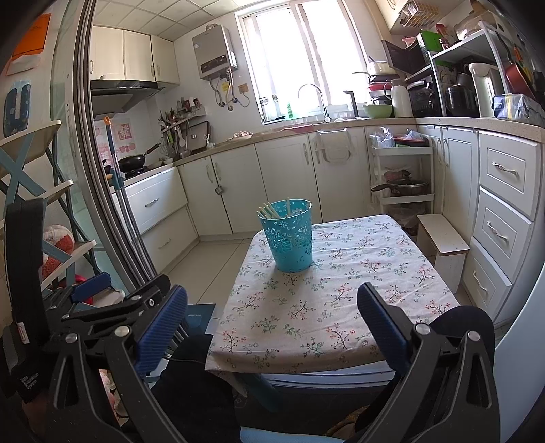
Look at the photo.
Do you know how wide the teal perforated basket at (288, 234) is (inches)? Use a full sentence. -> In reality, the teal perforated basket at (288, 234) is 4.3 inches wide.
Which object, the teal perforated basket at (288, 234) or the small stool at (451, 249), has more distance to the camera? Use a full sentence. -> When the teal perforated basket at (288, 234) and the small stool at (451, 249) are compared by camera distance, the farther is the small stool.
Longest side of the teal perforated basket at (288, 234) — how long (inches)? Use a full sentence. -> The longest visible dimension of the teal perforated basket at (288, 234) is 7.6 inches.
